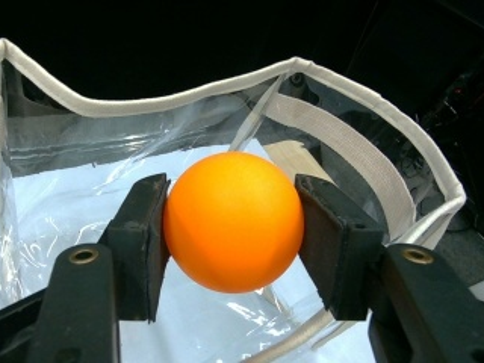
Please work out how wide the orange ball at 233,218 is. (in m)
That'd be about 0.038 m.
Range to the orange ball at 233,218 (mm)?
82 mm, roughly.
